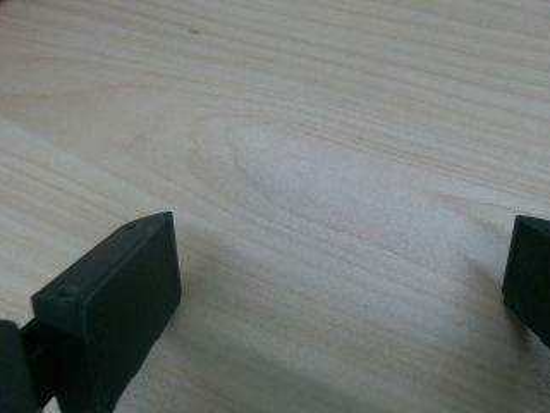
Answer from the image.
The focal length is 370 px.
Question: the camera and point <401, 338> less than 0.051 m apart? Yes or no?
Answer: No.

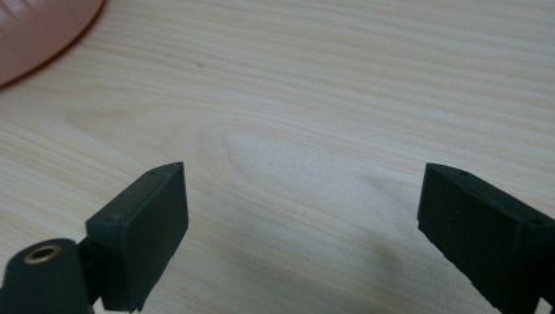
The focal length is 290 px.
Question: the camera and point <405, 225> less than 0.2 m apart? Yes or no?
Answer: Yes.

